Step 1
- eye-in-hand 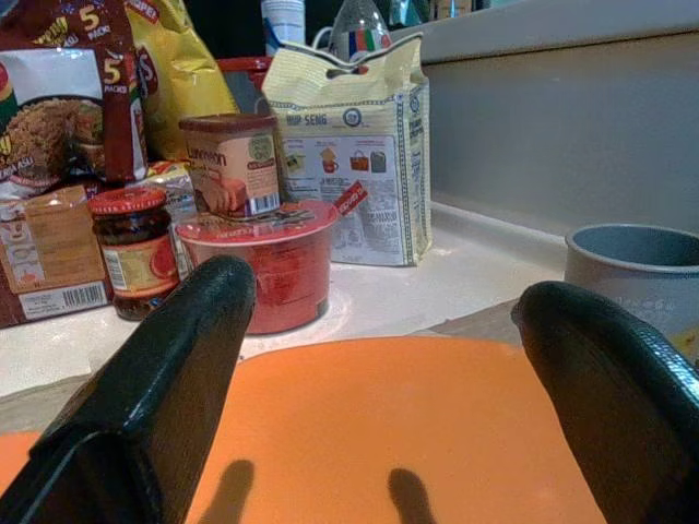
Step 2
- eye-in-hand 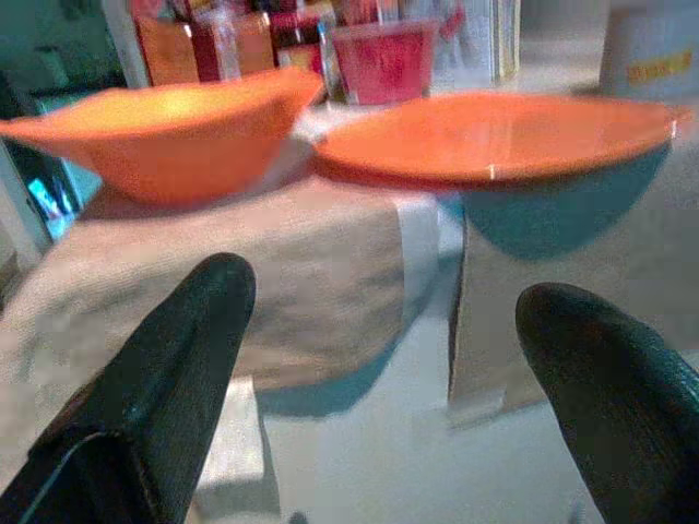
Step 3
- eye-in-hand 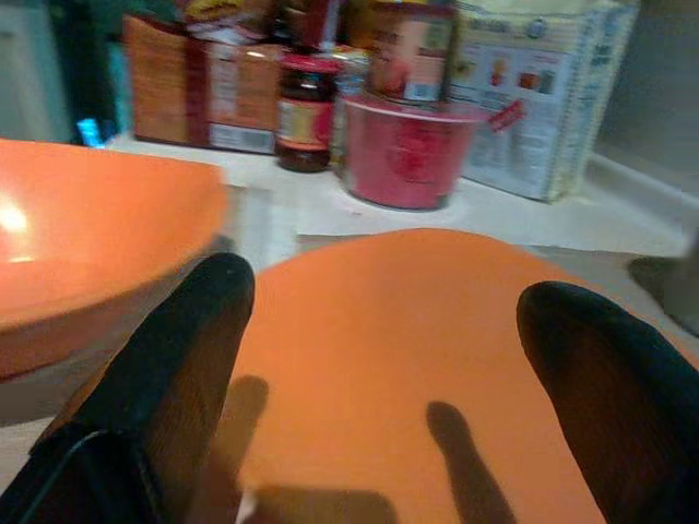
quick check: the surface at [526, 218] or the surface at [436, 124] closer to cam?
The surface at [436, 124].

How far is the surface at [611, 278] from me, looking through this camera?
31.5 centimeters.

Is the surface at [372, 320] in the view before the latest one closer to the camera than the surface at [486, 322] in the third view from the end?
Yes.

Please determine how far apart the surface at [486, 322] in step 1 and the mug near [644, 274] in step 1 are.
13.2 centimeters.

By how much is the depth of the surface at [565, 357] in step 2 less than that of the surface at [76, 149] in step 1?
28.8 centimeters.

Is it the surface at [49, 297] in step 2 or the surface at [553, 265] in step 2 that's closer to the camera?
The surface at [49, 297] in step 2.

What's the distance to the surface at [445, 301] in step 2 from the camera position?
29.1 centimeters.

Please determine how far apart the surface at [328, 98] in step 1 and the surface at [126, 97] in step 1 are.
17.8 centimeters.

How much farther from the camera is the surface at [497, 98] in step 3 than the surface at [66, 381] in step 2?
22.4 centimeters.

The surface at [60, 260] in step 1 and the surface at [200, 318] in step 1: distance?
38.7 centimeters.

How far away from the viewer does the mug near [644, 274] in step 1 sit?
23.9 centimeters.

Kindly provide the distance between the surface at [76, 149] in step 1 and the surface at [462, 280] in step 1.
36.6 centimeters.

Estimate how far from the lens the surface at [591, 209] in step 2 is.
28.8 centimeters.

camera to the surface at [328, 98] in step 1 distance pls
41.8 centimeters.

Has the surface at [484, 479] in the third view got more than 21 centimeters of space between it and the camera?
No.

